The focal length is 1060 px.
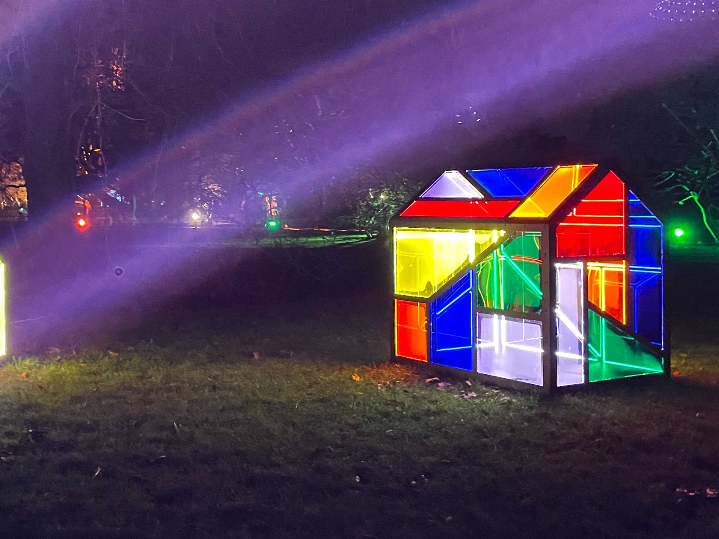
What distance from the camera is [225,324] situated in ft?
55.0

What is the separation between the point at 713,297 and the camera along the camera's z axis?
22003mm

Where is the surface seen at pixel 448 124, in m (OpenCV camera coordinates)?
(1.90, -3.13, 22.83)

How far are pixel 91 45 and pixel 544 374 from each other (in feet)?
27.1

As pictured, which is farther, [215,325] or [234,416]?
[215,325]

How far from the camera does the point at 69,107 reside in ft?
51.0

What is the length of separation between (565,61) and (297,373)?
46.8 ft

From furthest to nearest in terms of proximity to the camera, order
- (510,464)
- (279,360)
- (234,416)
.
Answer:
(279,360) → (234,416) → (510,464)

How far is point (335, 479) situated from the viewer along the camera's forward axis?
710cm

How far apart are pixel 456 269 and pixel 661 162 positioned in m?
31.8

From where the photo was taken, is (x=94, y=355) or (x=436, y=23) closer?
(x=94, y=355)

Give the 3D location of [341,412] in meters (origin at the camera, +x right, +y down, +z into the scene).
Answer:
(-0.16, 1.26, 9.42)

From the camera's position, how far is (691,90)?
122 feet

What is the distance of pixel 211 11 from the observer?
593 inches

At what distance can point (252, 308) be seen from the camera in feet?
63.4

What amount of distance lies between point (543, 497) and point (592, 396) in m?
3.72

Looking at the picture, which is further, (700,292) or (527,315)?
(700,292)

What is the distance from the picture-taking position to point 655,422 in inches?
359

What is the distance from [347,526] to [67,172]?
1197cm

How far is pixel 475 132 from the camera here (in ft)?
76.7

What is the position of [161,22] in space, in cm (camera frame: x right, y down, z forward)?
(-286, -357, 1504)

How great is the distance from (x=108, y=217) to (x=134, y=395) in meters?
24.1

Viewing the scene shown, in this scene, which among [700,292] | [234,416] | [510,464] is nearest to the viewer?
[510,464]
